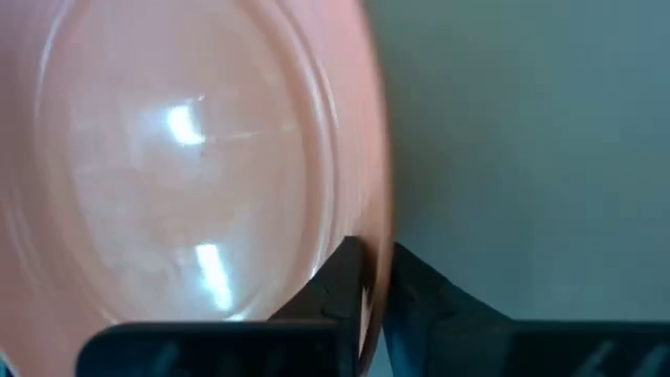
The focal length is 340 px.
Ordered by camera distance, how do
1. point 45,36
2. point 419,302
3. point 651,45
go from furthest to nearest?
point 45,36 → point 651,45 → point 419,302

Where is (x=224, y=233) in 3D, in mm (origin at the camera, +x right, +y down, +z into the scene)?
(-47, 17, 141)

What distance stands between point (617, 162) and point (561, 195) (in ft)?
0.065

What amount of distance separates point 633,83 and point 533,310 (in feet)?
0.279

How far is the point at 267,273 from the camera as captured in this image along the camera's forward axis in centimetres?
13.5

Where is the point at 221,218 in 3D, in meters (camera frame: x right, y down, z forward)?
(-0.049, 0.011, 0.141)

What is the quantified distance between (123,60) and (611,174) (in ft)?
0.649

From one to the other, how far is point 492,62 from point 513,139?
0.032 metres

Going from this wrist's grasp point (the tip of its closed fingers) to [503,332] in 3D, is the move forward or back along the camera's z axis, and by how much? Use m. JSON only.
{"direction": "back", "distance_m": 0.073}

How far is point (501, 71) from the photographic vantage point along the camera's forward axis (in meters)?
0.130

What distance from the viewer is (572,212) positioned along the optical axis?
0.386 ft

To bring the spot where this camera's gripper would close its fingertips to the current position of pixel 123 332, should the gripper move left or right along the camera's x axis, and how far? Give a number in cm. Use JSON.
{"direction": "left", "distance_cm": 3.2}

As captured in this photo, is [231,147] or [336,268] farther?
[231,147]

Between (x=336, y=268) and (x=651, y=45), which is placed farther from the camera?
(x=651, y=45)

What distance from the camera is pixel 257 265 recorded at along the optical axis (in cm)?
13.7

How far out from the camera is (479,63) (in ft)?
0.438

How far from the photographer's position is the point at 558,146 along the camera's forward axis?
0.121 metres

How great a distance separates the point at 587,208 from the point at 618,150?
0.073 feet

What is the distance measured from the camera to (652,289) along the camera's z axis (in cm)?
10.6

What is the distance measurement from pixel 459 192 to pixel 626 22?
8.1 cm

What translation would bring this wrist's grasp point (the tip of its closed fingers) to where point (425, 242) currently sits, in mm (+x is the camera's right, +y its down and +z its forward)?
(25, 1, 27)

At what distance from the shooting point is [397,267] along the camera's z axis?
8.2cm

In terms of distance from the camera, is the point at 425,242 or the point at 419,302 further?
the point at 425,242

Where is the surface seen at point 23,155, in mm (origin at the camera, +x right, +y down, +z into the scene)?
(-156, -18, 166)

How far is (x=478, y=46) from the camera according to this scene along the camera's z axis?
13.4 cm

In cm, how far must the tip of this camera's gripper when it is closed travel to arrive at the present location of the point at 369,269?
2.1

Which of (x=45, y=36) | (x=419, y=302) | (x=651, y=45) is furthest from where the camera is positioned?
(x=45, y=36)
